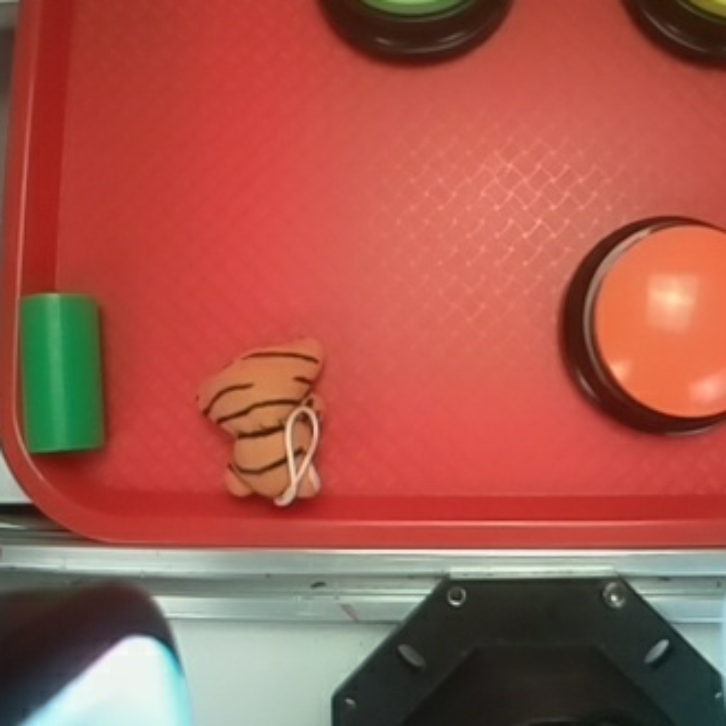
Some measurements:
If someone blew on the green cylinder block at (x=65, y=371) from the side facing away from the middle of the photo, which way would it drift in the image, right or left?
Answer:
right
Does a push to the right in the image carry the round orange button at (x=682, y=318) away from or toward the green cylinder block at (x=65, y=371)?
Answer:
away from
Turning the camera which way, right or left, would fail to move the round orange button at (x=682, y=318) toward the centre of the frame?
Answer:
left
